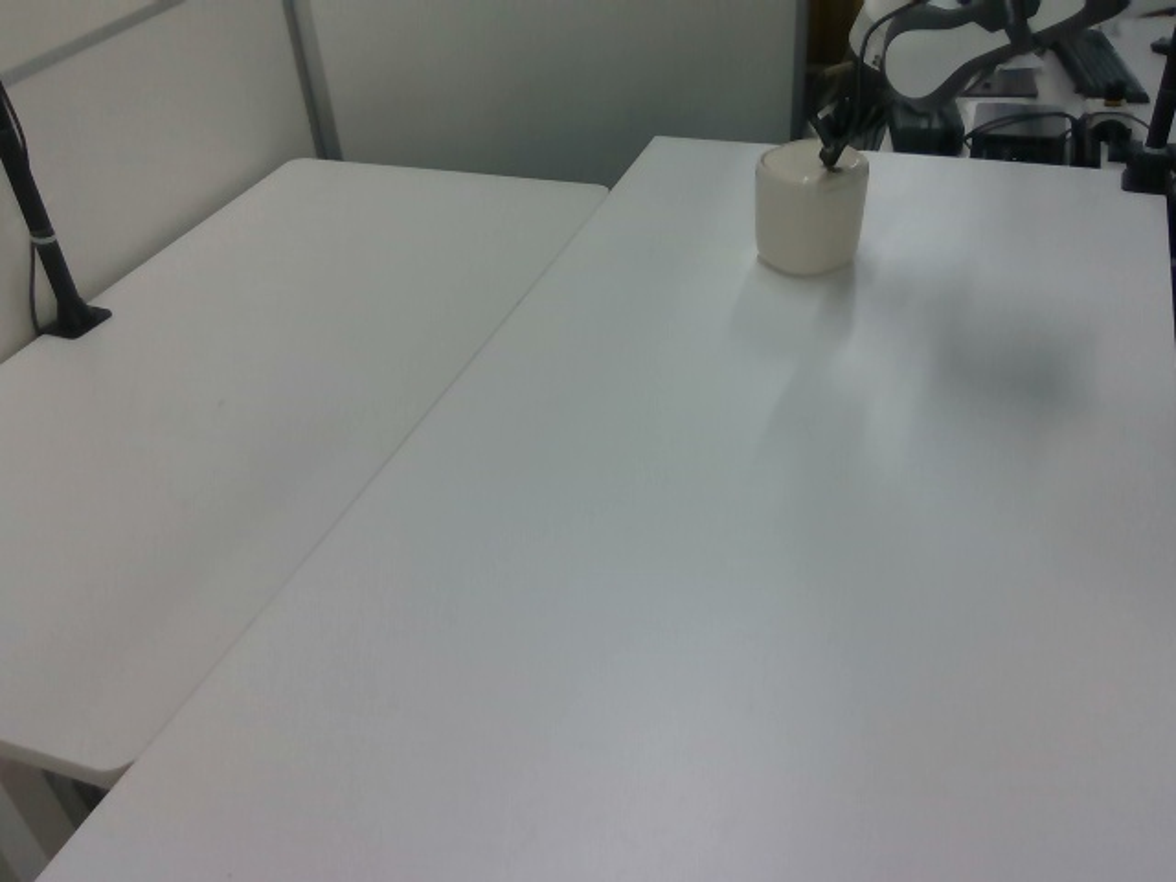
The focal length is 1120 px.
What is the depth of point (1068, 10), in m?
0.99
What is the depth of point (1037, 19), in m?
1.01
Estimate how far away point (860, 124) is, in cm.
136.5
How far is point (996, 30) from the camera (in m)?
1.04
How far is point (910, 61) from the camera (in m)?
1.10
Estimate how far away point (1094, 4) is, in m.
0.97
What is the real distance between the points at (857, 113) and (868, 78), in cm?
6.3
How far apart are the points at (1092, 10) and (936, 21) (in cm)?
14.8
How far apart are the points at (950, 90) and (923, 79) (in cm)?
3.0
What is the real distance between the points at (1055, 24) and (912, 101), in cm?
16.4
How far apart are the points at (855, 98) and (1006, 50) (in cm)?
27.3
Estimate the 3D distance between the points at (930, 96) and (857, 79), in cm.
18.4
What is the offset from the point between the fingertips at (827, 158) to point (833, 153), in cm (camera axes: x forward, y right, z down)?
-2.4, 0.2, -0.1
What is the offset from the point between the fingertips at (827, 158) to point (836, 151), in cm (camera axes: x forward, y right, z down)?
-3.0, 0.5, -0.2
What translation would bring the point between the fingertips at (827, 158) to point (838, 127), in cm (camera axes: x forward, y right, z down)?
-6.5, 0.0, -2.2
